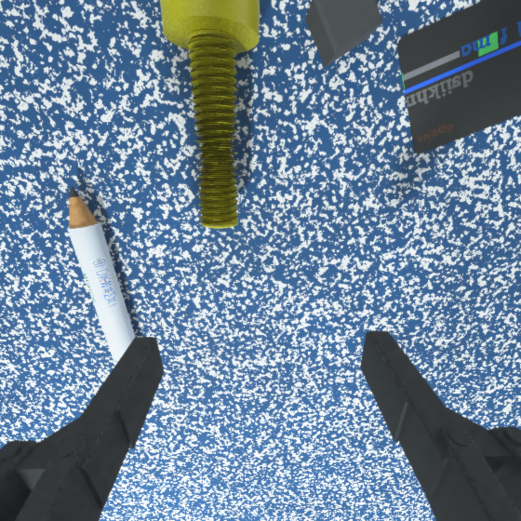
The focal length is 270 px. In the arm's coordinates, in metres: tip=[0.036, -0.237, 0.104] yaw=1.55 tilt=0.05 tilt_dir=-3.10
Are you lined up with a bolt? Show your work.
Bolt: pixel (214, 89)
Going straight down, the gripper lands at: (260, 288)
Error right in the image ≈ -0.016 m
Error up in the image ≈ 0.105 m
Image right, in the arm's axes = (cos(yaw), sin(yaw)) = (cos(1.55), sin(1.55)) = (0.021, 1.000)
Image up, in the arm's axes = (-sin(yaw), cos(yaw)) = (-1.000, 0.021)
Move = error right × image right + error up × image up = -0.016 × (0.021, 1.000) + 0.105 × (-1.000, 0.021) = (-0.105, -0.014) m
Goal = tip + move = (0.036, -0.237) + (-0.105, -0.014) = (-0.069, -0.251) m
Length of the move = √((-0.105)² + (-0.014)²) = 0.106 m
Lined up (within 0.02 m)? 0.106 ≥ 0.02, so no
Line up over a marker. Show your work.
Marker: pixel (100, 275)
Going straight down, the gripper lands at: (260, 288)
Error right in the image ≈ -0.090 m
Error up in the image ≈ 0.018 m
Image right, in the arm's axes = (cos(yaw), sin(yaw)) = (cos(1.55), sin(1.55)) = (0.021, 1.000)
Image up, in the arm's axes = (-sin(yaw), cos(yaw)) = (-1.000, 0.021)
Move = error right × image right + error up × image up = -0.090 × (0.021, 1.000) + 0.018 × (-1.000, 0.021) = (-0.020, -0.090) m
Goal = tip + move = (0.036, -0.237) + (-0.020, -0.090) = (0.016, -0.327) m
Length of the move = √((-0.020)² + (-0.090)²) = 0.092 m
Lined up before moving (within 0.02 m)? 0.092 ≥ 0.02, so no
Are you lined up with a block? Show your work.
Block: pixel (340, 25)
Going straight down, the gripper lands at: (260, 288)
Error right in the image ≈ 0.034 m
Error up in the image ≈ 0.127 m
Image right, in the arm's axes = (cos(yaw), sin(yaw)) = (cos(1.55), sin(1.55)) = (0.021, 1.000)
Image up, in the arm's axes = (-sin(yaw), cos(yaw)) = (-1.000, 0.021)
Move = error right × image right + error up × image up = 0.034 × (0.021, 1.000) + 0.127 × (-1.000, 0.021) = (-0.126, 0.037) m
Goal = tip + move = (0.036, -0.237) + (-0.126, 0.037) = (-0.090, -0.200) m
Length of the move = √((-0.126)² + 0.037²) = 0.131 m
Lined up (within 0.02 m)? 0.131 ≥ 0.02, so no
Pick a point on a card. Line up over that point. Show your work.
Card: pixel (462, 73)
Going straight down, the gripper lands at: (260, 288)
Error right in the image ≈ 0.101 m
Error up in the image ≈ 0.115 m
Image right, in the arm's axes = (cos(yaw), sin(yaw)) = (cos(1.55), sin(1.55)) = (0.021, 1.000)
Image up, in the arm's axes = (-sin(yaw), cos(yaw)) = (-1.000, 0.021)
Move = error right × image right + error up × image up = 0.101 × (0.021, 1.000) + 0.115 × (-1.000, 0.021) = (-0.113, 0.103) m
Goal = tip + move = (0.036, -0.237) + (-0.113, 0.103) = (-0.077, -0.134) m
Length of the move = √((-0.113)² + 0.103²) = 0.153 m
Lined up before moving (within 0.02 m)? 0.153 ≥ 0.02, so no
